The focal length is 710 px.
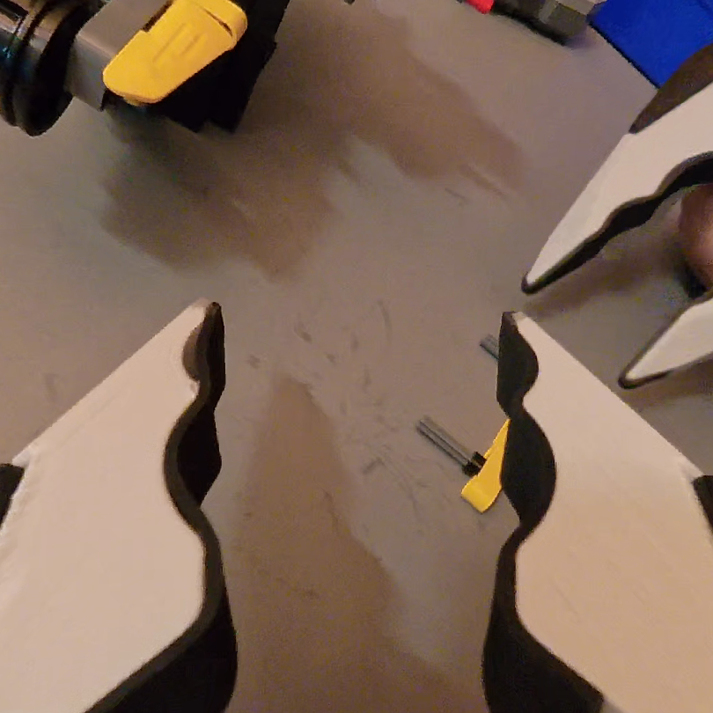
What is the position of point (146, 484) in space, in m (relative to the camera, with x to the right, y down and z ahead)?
(-0.026, 0.016, 0.089)

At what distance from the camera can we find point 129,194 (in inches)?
8.65

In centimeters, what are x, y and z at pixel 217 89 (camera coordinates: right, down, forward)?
(-4.5, -8.7, 23.8)

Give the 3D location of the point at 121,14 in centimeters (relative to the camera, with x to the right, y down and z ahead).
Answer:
(-4.8, -7.0, 15.0)

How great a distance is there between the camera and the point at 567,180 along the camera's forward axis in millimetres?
343

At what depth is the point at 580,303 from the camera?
0.959 ft

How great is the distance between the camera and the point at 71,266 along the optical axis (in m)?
0.20

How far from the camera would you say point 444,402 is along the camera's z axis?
0.750ft

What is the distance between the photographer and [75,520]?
0.276 feet

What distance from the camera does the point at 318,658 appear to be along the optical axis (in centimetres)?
16.5

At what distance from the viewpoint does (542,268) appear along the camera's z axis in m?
0.24

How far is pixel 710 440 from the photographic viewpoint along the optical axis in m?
0.28
